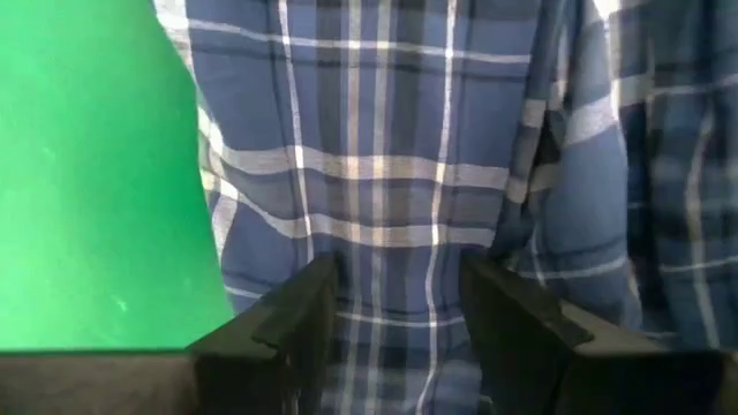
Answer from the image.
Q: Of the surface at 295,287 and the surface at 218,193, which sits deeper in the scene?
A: surface at 218,193
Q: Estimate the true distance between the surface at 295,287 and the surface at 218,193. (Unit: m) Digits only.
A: 0.040
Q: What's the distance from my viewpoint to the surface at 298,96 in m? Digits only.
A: 0.092
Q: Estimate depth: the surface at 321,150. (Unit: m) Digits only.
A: 0.096
